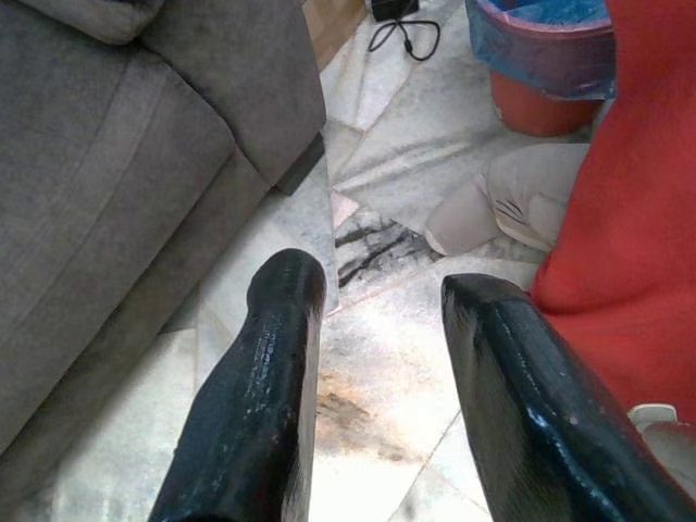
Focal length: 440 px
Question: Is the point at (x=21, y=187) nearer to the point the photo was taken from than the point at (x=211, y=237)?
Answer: Yes.

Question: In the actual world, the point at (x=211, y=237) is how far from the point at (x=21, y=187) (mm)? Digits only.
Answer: 277

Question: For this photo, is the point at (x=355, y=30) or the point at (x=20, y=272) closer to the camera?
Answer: point at (x=20, y=272)

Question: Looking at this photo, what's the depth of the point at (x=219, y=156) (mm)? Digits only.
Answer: 630

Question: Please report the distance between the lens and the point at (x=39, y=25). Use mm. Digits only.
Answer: 531

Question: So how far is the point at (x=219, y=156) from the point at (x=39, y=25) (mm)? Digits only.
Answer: 249

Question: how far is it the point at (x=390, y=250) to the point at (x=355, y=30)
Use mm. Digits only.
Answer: 532

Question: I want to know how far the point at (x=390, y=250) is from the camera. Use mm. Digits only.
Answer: 763

